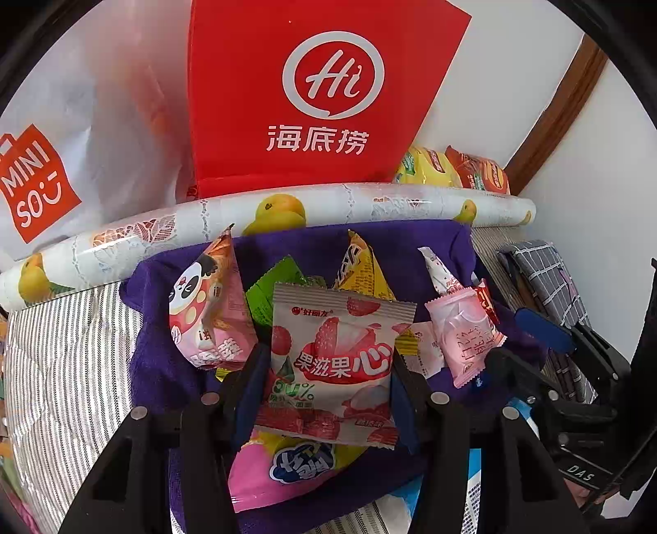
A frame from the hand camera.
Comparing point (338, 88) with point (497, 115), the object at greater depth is point (497, 115).
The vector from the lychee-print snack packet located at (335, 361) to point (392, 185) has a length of 20 cm.
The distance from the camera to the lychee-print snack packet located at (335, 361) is 10 cm.
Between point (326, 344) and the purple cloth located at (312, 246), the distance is 13 cm.
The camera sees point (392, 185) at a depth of 23 cm.
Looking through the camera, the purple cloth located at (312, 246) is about 22 cm away.
